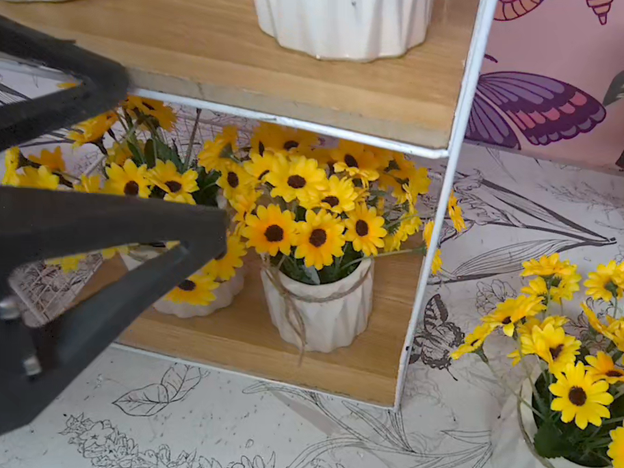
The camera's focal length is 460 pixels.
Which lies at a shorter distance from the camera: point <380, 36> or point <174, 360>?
point <380, 36>
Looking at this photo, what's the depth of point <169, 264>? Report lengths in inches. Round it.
6 inches
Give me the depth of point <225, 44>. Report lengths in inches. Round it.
10 inches
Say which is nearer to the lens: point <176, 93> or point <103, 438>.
point <176, 93>
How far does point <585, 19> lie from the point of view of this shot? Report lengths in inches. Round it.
20 inches
